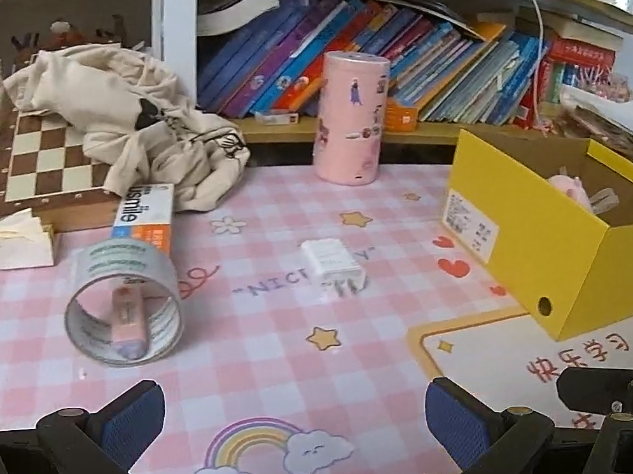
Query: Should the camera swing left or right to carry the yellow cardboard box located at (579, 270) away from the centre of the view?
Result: Left
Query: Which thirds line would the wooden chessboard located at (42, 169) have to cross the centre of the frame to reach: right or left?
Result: Right
